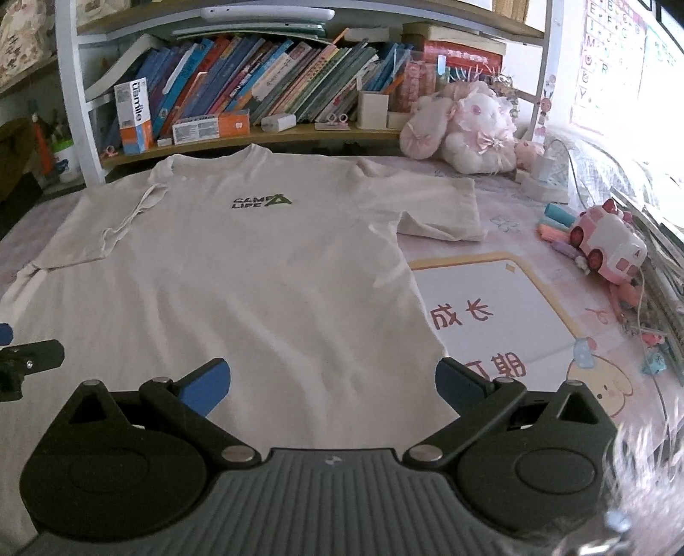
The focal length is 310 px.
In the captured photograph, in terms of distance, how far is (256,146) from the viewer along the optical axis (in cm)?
52.2

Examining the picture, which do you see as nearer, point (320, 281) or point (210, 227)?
point (320, 281)

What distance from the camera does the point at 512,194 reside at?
46.2 centimetres

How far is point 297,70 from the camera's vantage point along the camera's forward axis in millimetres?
517

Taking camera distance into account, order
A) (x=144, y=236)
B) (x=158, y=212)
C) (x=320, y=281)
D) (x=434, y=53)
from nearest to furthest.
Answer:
(x=320, y=281), (x=144, y=236), (x=158, y=212), (x=434, y=53)

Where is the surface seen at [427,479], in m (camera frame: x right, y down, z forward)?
(0.018, 0.035, 0.048)

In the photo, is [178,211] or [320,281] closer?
[320,281]

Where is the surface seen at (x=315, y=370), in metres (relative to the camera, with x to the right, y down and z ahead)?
(-0.010, 0.060, 0.220)

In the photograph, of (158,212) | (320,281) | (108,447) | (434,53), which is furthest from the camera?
(434,53)

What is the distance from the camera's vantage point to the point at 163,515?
0.118 ft

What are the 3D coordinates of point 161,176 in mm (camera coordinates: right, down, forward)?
(-292, -186, 477)

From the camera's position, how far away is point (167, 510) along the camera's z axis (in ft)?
0.12

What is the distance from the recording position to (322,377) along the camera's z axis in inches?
8.47

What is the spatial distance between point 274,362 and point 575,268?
37.2cm

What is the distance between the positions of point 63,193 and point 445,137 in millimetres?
845

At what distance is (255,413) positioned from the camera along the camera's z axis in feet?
0.63

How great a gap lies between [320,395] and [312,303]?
0.286 feet

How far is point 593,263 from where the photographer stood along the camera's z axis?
29.3 cm

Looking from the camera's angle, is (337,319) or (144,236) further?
(144,236)

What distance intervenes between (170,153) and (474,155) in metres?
0.55

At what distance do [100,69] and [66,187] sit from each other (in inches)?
11.27

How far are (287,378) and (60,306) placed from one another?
269 millimetres

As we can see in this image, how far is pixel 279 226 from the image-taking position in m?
0.36
